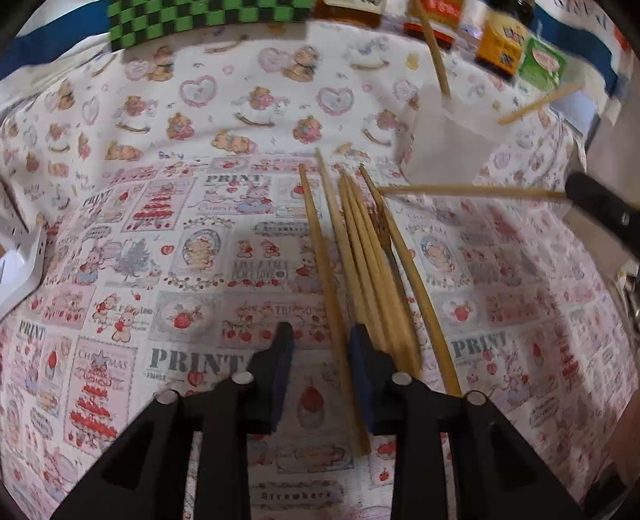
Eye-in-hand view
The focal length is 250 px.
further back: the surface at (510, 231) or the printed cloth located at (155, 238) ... The surface at (510, 231).
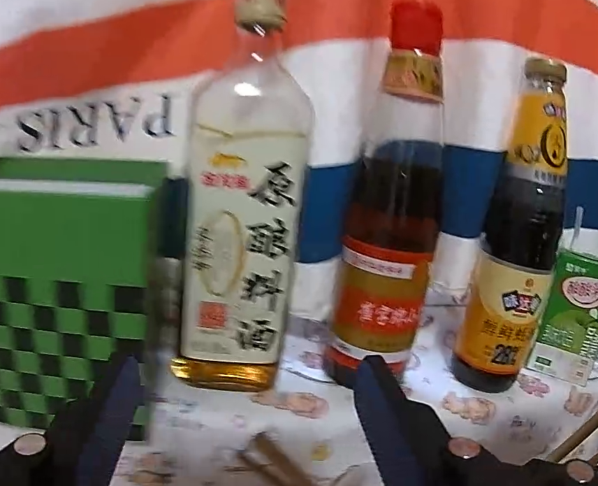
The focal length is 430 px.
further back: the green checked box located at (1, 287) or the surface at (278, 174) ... The surface at (278, 174).
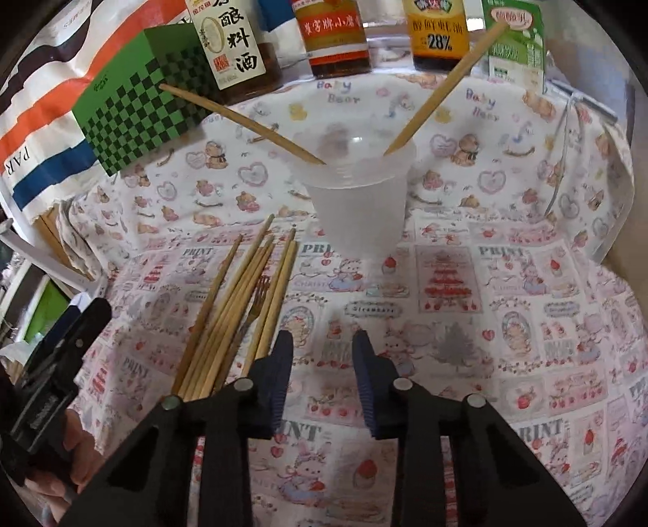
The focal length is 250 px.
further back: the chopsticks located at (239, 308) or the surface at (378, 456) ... The chopsticks located at (239, 308).
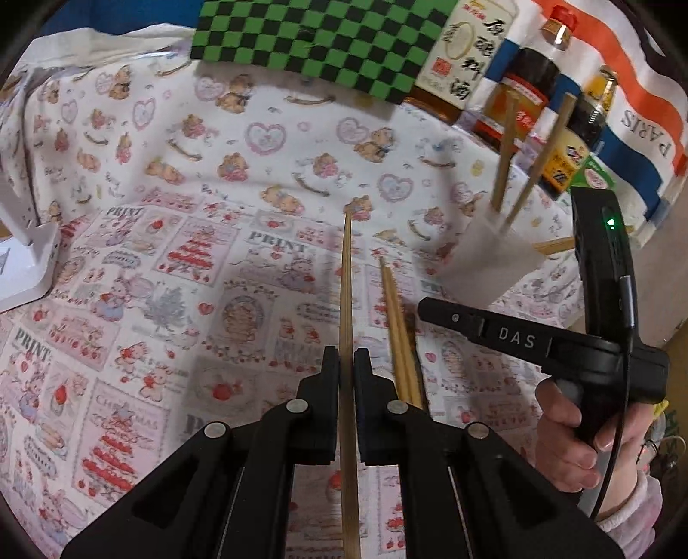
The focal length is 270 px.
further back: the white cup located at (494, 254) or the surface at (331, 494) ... The white cup located at (494, 254).
